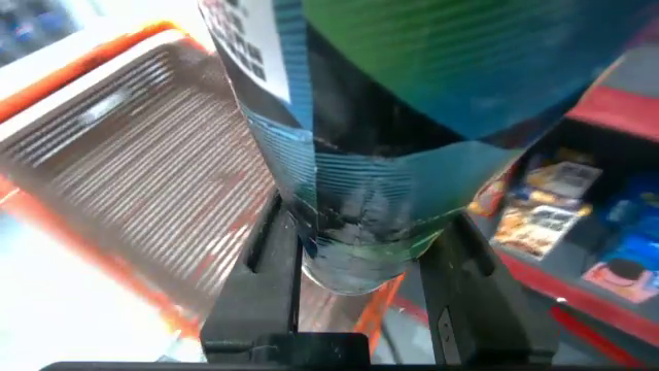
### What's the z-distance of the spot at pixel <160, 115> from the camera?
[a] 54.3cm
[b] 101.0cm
a

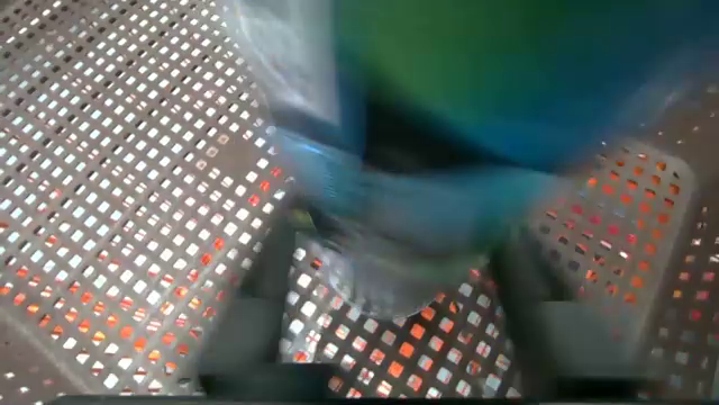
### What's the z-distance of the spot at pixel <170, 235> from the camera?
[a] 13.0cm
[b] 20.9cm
b

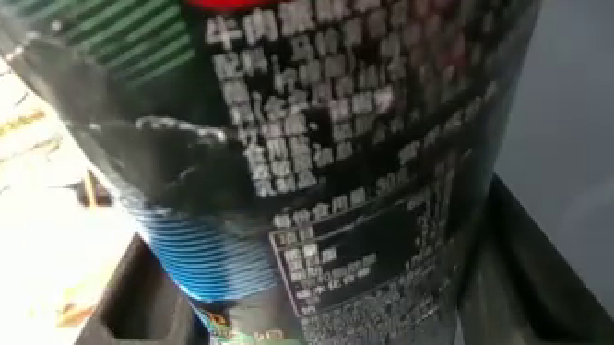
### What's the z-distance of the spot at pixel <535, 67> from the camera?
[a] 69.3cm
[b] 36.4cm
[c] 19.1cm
b

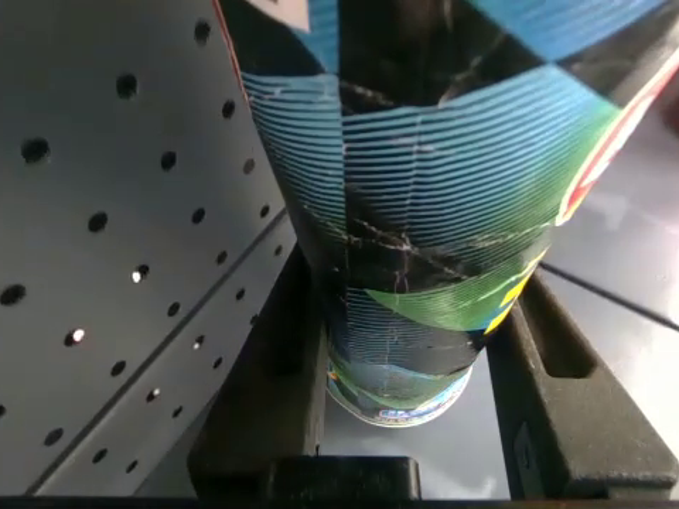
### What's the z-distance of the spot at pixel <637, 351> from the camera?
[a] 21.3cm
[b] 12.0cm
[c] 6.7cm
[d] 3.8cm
a

